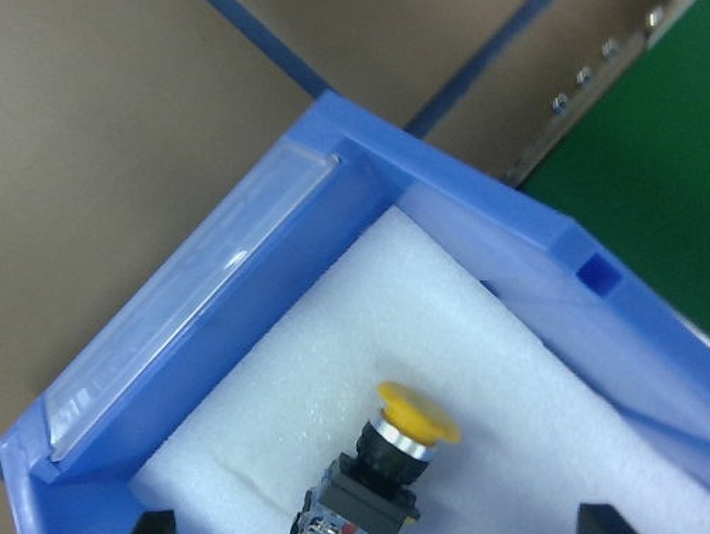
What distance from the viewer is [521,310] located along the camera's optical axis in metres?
0.265

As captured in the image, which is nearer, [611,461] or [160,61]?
[611,461]

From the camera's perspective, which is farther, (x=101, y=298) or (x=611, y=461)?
(x=101, y=298)

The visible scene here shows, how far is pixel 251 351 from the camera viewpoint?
0.279m

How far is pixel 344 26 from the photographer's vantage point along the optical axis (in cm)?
32.0

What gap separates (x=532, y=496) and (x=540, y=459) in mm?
16

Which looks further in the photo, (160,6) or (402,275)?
(160,6)

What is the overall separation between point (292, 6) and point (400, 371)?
0.183 meters

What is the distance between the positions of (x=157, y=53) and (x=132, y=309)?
0.454 ft

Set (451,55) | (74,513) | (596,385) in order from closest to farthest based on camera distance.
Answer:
(74,513) → (596,385) → (451,55)

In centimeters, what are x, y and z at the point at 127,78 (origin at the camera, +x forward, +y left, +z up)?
(32.3, 11.3, 9.4)

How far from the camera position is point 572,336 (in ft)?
0.795

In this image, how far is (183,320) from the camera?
237mm

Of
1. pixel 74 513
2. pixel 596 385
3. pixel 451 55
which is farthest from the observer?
pixel 451 55

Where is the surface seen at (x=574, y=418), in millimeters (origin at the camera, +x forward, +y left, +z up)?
(272, -90, -62)

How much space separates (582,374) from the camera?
0.271 meters

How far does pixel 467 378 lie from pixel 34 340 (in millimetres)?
213

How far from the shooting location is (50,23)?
1.055 feet

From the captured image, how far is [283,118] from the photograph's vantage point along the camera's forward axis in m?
0.321

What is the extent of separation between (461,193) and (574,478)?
0.455ft

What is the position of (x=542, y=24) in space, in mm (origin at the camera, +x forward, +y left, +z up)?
(323, -90, 117)

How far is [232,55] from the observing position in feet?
1.058
